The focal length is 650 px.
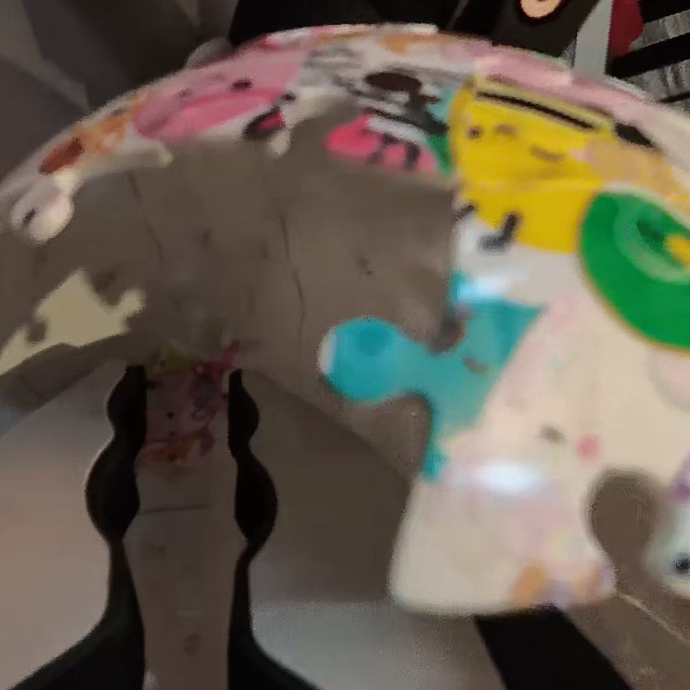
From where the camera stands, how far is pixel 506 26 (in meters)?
0.117

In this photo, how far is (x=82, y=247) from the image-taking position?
0.245 feet

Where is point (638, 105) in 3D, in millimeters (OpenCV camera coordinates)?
(24, -20, 69)

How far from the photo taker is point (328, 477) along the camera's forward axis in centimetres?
9.6

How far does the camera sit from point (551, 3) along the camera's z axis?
0.381ft

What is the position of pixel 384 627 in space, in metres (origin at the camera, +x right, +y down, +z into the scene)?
(0.004, 0.032, 0.073)

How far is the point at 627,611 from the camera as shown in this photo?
0.062 metres

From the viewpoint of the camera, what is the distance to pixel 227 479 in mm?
148

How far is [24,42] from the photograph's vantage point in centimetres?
13.4

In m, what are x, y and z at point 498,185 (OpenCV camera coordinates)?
(0.010, -0.011, 0.055)

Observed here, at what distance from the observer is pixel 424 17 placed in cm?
12.1

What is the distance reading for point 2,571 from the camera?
68 millimetres
